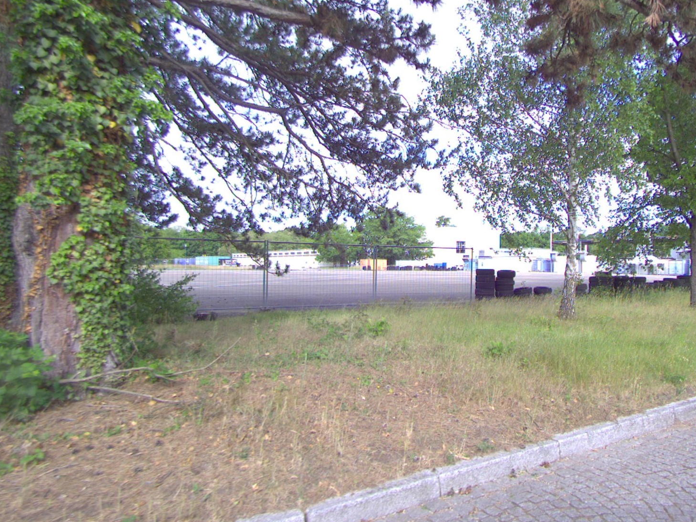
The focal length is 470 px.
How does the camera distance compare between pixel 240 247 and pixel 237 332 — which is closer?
pixel 237 332

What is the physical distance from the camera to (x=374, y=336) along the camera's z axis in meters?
6.82

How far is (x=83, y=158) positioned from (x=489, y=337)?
4.86 metres

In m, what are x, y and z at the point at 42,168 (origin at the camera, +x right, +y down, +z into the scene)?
(-2.41, -0.70, 3.98)

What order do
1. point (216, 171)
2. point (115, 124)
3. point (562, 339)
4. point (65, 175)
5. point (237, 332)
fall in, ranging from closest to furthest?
point (65, 175) < point (115, 124) < point (562, 339) < point (237, 332) < point (216, 171)

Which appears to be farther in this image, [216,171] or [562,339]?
[216,171]

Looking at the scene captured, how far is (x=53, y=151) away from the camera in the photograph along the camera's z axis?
383cm

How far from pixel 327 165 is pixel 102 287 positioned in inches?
287

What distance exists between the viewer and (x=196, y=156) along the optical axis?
11.9 meters

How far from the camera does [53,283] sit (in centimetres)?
402

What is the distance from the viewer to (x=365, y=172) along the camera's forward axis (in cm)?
1106

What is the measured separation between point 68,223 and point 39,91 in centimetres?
102

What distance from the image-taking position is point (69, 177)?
390 cm

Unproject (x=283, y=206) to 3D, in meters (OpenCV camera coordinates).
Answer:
(-1.49, -1.23, 11.27)

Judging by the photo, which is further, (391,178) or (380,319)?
(391,178)

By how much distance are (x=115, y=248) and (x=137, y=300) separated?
638cm

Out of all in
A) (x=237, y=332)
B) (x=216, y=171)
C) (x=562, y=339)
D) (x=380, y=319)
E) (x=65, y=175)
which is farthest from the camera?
(x=216, y=171)

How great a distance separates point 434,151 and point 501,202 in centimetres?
351

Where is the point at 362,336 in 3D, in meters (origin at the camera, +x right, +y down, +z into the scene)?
(0.23, 1.05, 6.81)

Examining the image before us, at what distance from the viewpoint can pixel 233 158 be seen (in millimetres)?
12383

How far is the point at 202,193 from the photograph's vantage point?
12.0m

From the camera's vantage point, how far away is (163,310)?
33.5 feet

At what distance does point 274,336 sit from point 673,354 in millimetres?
5426
